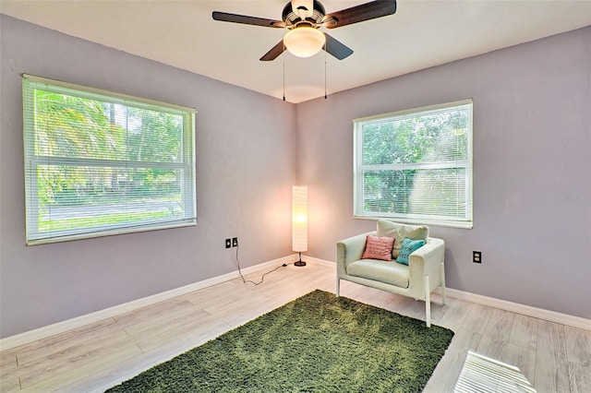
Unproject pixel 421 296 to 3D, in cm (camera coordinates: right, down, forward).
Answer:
(106, 85, 236)

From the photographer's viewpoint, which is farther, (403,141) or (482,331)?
(403,141)

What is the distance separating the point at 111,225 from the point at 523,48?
4.10 meters

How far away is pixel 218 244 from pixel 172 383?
6.01 feet

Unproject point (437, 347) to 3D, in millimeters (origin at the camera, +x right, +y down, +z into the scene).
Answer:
(1029, 1096, 2033)

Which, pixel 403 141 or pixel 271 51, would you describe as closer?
pixel 271 51

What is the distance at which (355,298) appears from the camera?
2.96 m

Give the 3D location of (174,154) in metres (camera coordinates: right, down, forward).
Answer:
(-1.32, -0.46, 3.07)

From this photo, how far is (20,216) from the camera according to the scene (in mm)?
2150

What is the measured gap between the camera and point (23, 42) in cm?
215

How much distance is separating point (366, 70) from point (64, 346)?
3.72 meters

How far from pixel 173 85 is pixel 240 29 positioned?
1138 millimetres

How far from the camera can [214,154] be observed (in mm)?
3365

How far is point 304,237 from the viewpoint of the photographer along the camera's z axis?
161 inches

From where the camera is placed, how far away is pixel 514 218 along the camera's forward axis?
260cm

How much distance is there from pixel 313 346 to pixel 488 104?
107 inches

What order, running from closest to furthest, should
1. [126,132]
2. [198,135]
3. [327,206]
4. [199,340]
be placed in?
[199,340] < [126,132] < [198,135] < [327,206]

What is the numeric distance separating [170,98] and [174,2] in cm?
119

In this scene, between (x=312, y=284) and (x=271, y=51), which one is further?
(x=312, y=284)

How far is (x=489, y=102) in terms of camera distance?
106 inches

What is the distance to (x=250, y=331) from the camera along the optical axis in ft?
7.45

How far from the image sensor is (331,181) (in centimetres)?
399

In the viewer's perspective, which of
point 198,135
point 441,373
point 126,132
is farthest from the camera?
point 198,135
